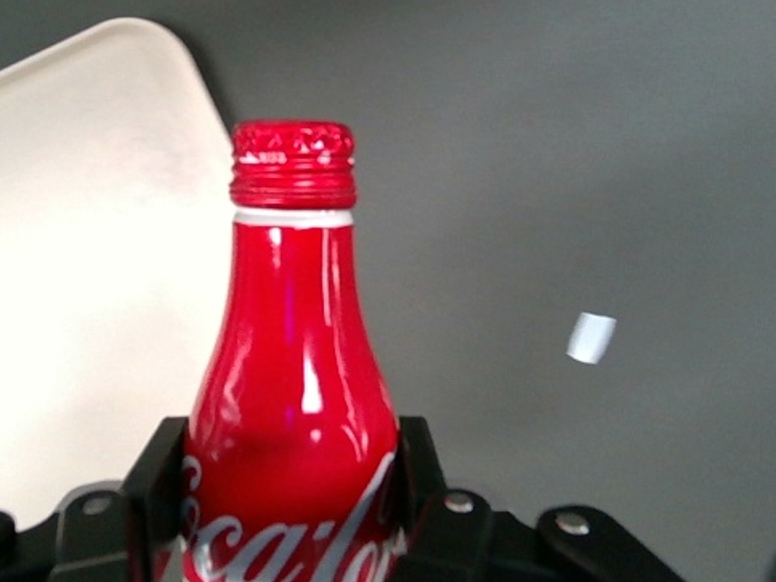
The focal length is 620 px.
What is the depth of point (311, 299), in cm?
12.7
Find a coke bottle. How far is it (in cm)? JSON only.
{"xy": [291, 409], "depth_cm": 12.4}
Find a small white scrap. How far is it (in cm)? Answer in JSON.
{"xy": [589, 335], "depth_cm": 36.3}
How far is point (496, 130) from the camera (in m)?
0.34
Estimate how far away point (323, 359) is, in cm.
12.7
